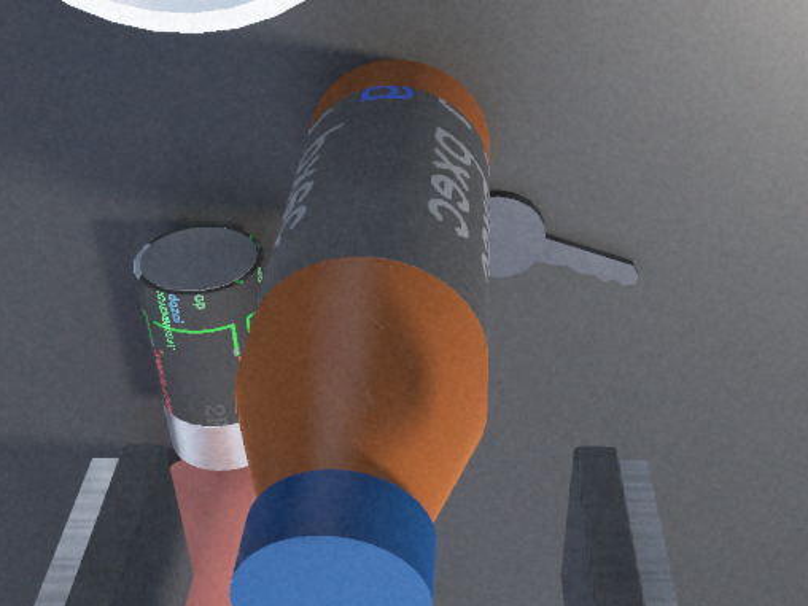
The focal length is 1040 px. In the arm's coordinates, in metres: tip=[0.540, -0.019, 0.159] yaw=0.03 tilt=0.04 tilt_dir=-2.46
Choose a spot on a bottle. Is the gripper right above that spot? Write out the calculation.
Bottle: pixel (365, 366)
Spot straight below the gripper: (427, 63)
Gap right in the picture ~ -0.004 m
Gap up in the picture ~ -0.003 m
Picture right, in the arm's axes = (cos(yaw), sin(yaw)) = (cos(0.03), sin(0.03)) = (1.000, 0.030)
Picture up, in the arm's axes = (-sin(yaw), cos(yaw)) = (-0.030, 1.000)
Move = gap right * picture right + gap up * picture up = -0.004 * (1.000, 0.030) + (-0.003) * (-0.030, 1.000) = (-0.004, -0.003) m
New position = tip + move = (0.540, -0.019) + (-0.004, -0.003) = (0.536, -0.022) m
Distance to move = sqrt((-0.004)**2 + (-0.003)**2) = 0.005 m
Lined up (within 0.02 m)? 0.005 < 0.02, so yes
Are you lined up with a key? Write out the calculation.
Key: pixel (535, 245)
Spot straight below the gripper: (427, 63)
Gap right in the picture ~ 0.029 m
Gap up in the picture ~ -0.048 m
Picture right, in the arm's axes = (cos(yaw), sin(yaw)) = (cos(0.03), sin(0.03)) = (1.000, 0.030)
Picture up, in the arm's axes = (-sin(yaw), cos(yaw)) = (-0.030, 1.000)
Move = gap right * picture right + gap up * picture up = 0.029 * (1.000, 0.030) + (-0.048) * (-0.030, 1.000) = (0.030, -0.047) m
New position = tip + move = (0.540, -0.019) + (0.030, -0.047) = (0.570, -0.066) m
Distance to move = sqrt(0.030**2 + (-0.047)**2) = 0.056 m
Lined up (within 0.02 m)? 0.056 >= 0.02, so no
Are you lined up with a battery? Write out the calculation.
Battery: pixel (201, 333)
Spot straight below the gripper: (427, 63)
Gap right in the picture ~ -0.057 m
Gap up in the picture ~ -0.057 m
Picture right, in the arm's axes = (cos(yaw), sin(yaw)) = (cos(0.03), sin(0.03)) = (1.000, 0.030)
Picture up, in the arm's axes = (-sin(yaw), cos(yaw)) = (-0.030, 1.000)
Move = gap right * picture right + gap up * picture up = -0.057 * (1.000, 0.030) + (-0.057) * (-0.030, 1.000) = (-0.055, -0.059) m
New position = tip + move = (0.540, -0.019) + (-0.055, -0.059) = (0.485, -0.078) m
Distance to move = sqrt((-0.055)**2 + (-0.059)**2) = 0.081 m
Lined up (within 0.02 m)? 0.081 >= 0.02, so no
